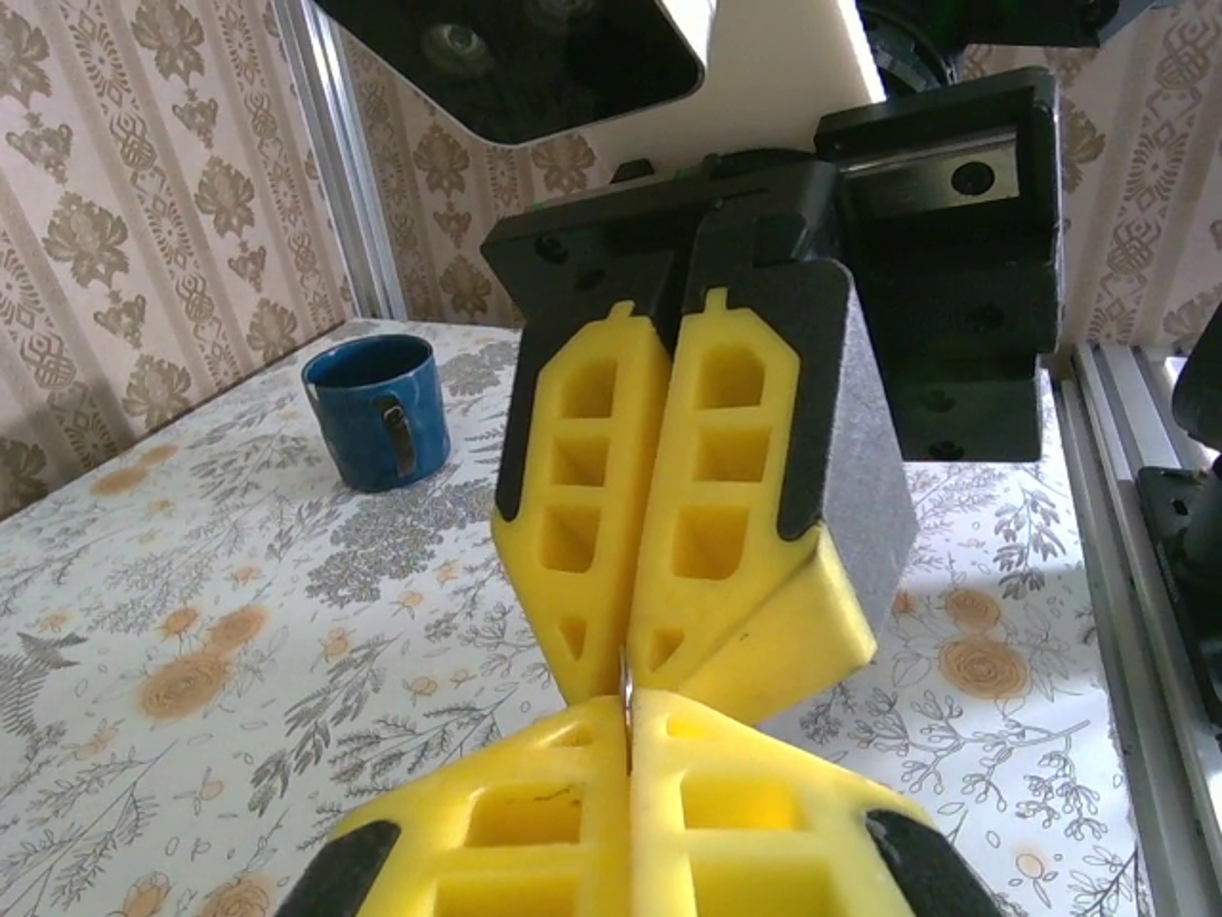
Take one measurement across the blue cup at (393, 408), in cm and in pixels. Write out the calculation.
True span ~ 8.3 cm
Opposite edges: (322, 427), (442, 396)
Span in the image = sqrt((442 - 322)**2 + (427 - 396)**2) = 124 px
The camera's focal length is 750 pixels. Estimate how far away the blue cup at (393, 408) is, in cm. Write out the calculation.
Depth = focal length * true span / span in the image = 750 * 8.3 / 124 = 50.2 cm
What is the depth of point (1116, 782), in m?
0.29
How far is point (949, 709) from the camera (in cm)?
33.2
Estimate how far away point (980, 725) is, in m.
0.32
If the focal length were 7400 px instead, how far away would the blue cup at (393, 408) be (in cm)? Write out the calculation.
Depth = focal length * true span / span in the image = 7400 * 8.3 / 124 = 495.3 cm
